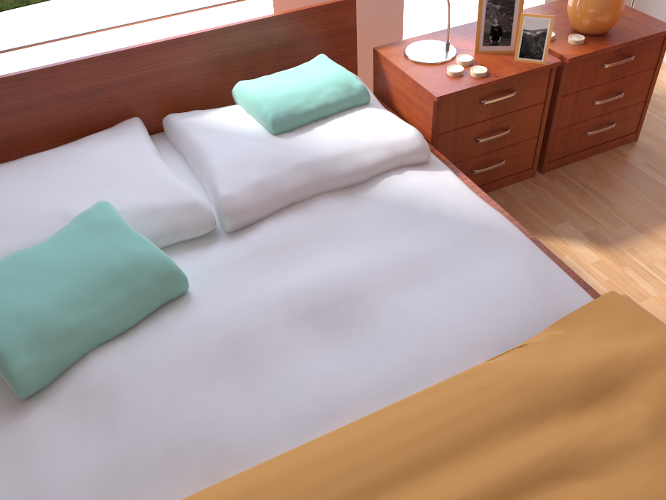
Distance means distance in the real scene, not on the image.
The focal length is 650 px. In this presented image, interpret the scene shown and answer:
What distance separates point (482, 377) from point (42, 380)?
2.71ft

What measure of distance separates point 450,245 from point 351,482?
2.19ft

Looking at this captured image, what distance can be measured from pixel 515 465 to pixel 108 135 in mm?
1378

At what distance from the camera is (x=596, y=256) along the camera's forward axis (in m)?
1.93

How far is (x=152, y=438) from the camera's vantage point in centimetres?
116

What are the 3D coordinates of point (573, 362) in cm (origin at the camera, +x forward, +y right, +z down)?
(120, 44, 21)

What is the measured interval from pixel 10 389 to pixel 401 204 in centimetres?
97

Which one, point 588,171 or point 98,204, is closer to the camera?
point 98,204

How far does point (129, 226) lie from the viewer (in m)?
1.45

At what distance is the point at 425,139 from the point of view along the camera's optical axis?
1952 mm

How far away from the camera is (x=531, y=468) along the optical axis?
3.47 feet

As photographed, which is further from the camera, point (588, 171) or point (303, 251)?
point (588, 171)

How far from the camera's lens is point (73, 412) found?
4.00ft

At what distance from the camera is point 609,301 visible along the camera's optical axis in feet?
4.36

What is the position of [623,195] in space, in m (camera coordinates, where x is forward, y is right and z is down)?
(2.14, 0.96, -0.18)

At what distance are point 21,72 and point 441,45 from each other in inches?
48.2

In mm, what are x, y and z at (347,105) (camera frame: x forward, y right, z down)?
(1820, 41, -403)

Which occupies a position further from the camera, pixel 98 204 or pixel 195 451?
pixel 98 204

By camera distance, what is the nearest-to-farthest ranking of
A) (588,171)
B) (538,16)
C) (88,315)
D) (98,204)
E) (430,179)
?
(88,315) < (98,204) < (430,179) < (538,16) < (588,171)

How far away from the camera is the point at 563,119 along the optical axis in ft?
6.99

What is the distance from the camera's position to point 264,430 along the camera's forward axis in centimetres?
117

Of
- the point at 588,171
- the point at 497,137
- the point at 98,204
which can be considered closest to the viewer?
the point at 98,204

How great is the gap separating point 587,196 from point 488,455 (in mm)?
1310
